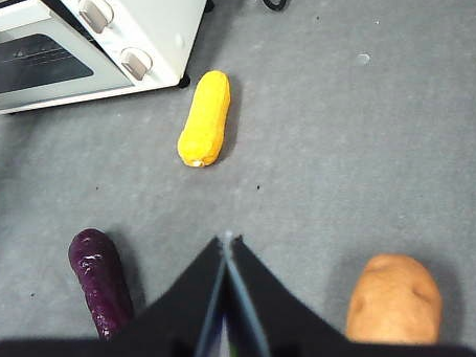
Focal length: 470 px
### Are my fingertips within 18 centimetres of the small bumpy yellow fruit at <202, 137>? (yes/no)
no

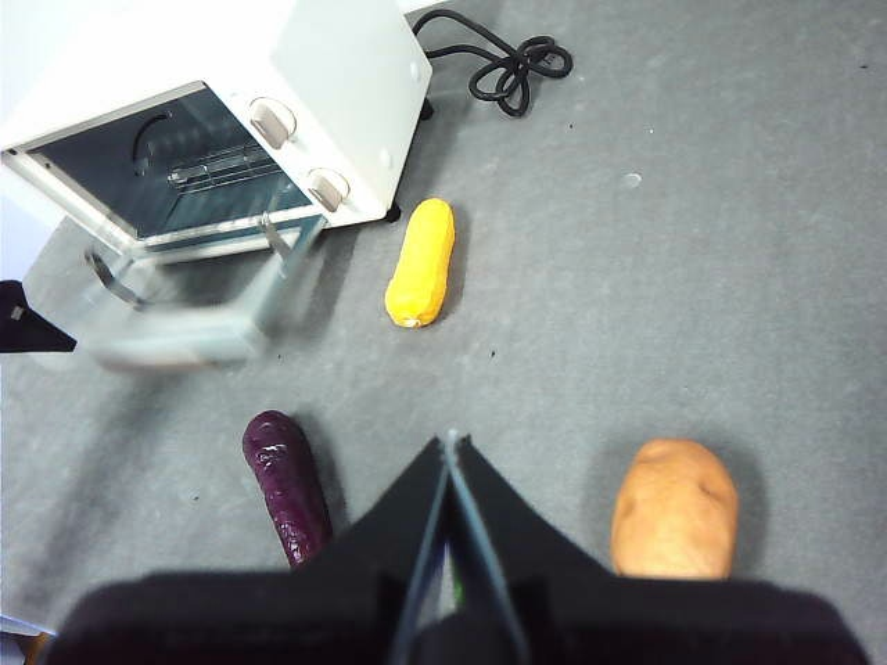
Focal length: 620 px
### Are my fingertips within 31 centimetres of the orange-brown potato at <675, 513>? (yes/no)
yes

